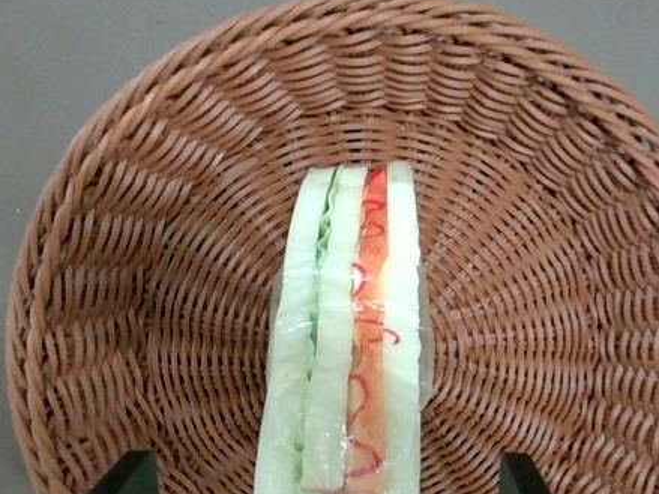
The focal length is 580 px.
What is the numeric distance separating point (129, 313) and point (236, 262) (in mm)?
54

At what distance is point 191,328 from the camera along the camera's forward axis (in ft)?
0.911

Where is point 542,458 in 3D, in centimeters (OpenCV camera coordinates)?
(10.4, 10.3, 27.1)

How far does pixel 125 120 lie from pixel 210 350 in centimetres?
11.0

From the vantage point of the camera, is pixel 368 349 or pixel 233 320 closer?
pixel 368 349

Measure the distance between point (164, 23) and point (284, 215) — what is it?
0.343 feet

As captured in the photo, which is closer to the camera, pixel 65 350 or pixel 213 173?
pixel 65 350

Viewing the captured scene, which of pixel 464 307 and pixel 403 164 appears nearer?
pixel 403 164

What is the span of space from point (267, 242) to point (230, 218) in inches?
0.80

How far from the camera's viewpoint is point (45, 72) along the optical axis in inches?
11.11

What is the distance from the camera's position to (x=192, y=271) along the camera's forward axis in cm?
27.5

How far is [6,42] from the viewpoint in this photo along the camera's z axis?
282 mm

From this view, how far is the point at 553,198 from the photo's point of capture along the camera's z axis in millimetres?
267

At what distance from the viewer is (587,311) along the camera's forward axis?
0.889 ft

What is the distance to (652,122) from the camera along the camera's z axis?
0.220 meters

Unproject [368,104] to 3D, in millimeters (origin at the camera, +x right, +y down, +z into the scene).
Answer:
(18, -64, 266)

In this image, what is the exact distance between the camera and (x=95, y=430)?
0.256 metres

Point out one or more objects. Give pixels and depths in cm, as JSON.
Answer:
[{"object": "basket", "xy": [568, 286], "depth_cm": 26.8}, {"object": "sandwich", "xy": [343, 376], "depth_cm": 18.4}]
